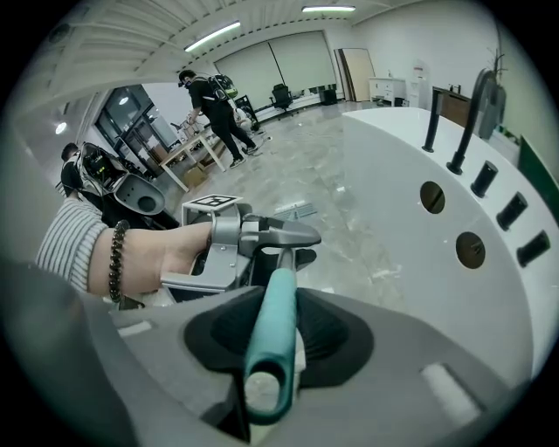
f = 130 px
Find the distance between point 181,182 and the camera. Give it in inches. Roughly 83.0 inches
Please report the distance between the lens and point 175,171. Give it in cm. Roughly 317.6 centimeters
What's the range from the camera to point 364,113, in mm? Roughly 547 millimeters
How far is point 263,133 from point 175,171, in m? Roughly 2.823 meters
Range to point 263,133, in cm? Roughly 292.6 centimeters
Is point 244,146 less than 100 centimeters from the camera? No
